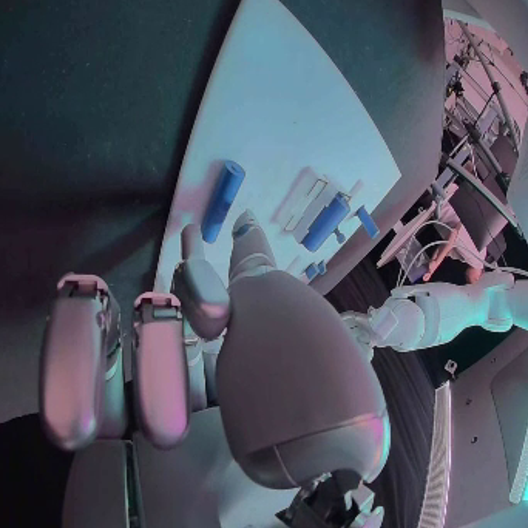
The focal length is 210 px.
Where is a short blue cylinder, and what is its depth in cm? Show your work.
Pixel: (329, 218)
Edges: (305, 247), (347, 199)
Apparent size = sqrt((347 - 305)^2 + (247 - 199)^2) = 64 px
True size: about 6.2 cm
Depth = focal length * true size / apparent size = 210 * 6.2 / 64 = 20.3 cm
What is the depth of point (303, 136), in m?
0.14
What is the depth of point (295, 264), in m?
0.33
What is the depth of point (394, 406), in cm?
133.1
